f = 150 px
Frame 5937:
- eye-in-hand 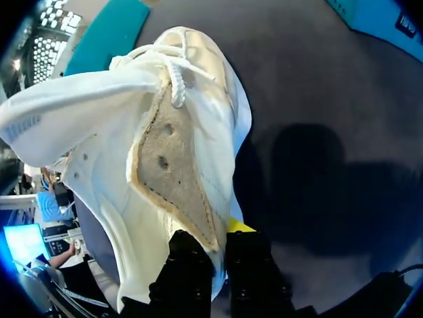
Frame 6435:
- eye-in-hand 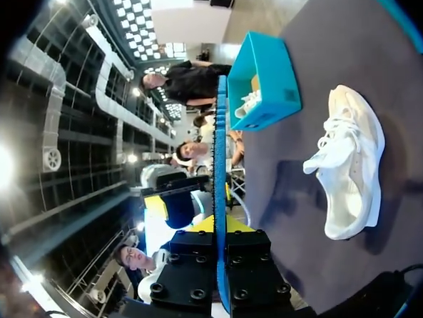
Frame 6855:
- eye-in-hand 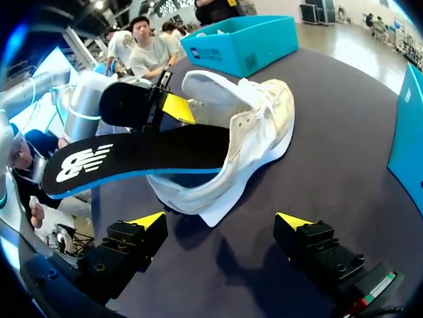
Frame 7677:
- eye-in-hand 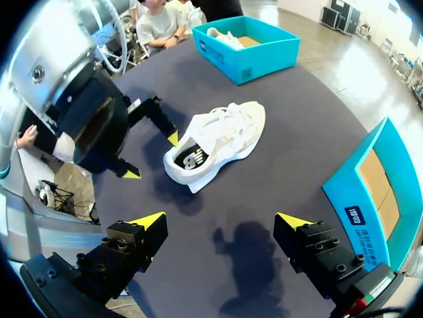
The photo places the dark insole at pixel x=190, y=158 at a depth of 34 centimetres.
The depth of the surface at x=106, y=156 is 11 centimetres.
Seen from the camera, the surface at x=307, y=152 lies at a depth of 34 centimetres.
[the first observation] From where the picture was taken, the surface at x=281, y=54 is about 12 centimetres away.
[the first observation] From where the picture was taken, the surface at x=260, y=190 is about 13 centimetres away.
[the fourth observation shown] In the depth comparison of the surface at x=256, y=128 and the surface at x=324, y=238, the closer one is the surface at x=324, y=238.
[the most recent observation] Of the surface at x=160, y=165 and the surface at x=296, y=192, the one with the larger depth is the surface at x=160, y=165.
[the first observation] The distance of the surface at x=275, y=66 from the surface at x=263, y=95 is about 4 centimetres.
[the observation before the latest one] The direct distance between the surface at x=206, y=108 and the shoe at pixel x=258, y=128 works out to 7 centimetres.
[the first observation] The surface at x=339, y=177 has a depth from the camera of 10 centimetres.
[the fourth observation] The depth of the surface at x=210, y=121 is 31 centimetres.
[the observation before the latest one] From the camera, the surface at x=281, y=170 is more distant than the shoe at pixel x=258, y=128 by 4 centimetres.
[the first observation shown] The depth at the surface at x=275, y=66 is 12 centimetres.
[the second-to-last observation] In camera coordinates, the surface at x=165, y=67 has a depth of 120 centimetres.
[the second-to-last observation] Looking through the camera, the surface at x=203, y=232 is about 21 centimetres away.
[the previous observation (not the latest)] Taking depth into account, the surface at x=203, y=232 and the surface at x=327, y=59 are 61 centimetres apart.
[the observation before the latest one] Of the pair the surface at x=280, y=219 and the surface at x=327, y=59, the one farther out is the surface at x=327, y=59.
